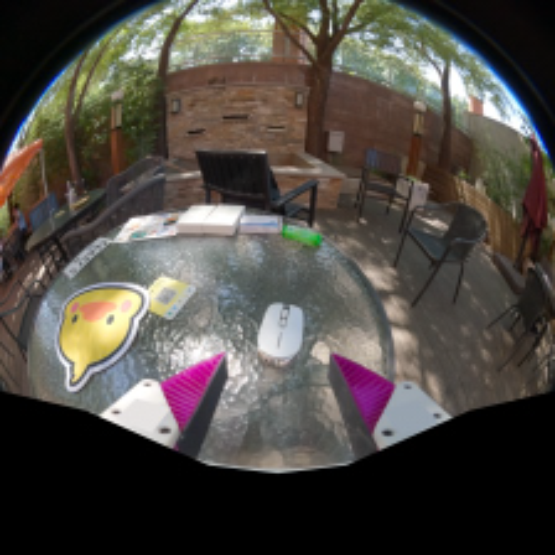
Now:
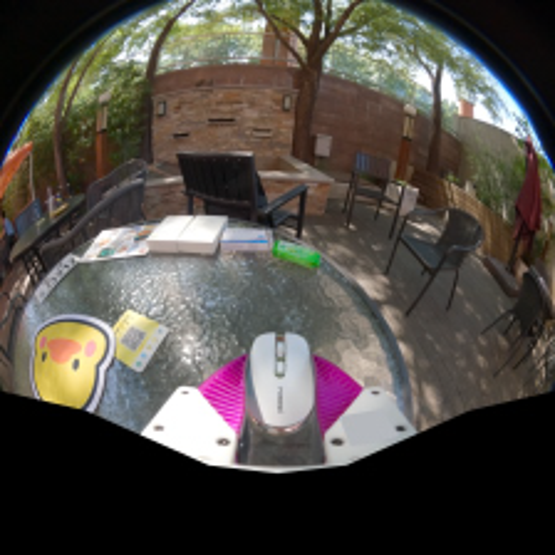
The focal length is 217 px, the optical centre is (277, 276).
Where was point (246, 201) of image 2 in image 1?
[261, 194]
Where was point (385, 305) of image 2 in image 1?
[392, 296]
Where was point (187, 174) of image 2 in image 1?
[205, 170]
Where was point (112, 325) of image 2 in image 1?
[147, 287]
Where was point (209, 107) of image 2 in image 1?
[223, 105]
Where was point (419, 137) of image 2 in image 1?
[430, 134]
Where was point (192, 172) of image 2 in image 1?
[210, 167]
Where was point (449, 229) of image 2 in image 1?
[455, 223]
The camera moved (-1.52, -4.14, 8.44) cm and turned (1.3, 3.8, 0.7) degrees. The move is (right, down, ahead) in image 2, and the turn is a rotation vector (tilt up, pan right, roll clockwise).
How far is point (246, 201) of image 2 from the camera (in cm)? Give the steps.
Same point in image 1: (261, 194)
Lens distortion: small
Corrected for the turn = (261, 194) rotated by (-1.3, -3.8, -0.7) degrees = (246, 199)
Disparity in y = 199 - 201 = -2 px, too small to triangulate
Estimated depth ~ 88.4 cm
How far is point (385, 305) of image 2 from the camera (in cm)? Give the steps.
Same point in image 1: (392, 296)
Lens distortion: too large to triangulate
Estimated depth ~ 140.0 cm
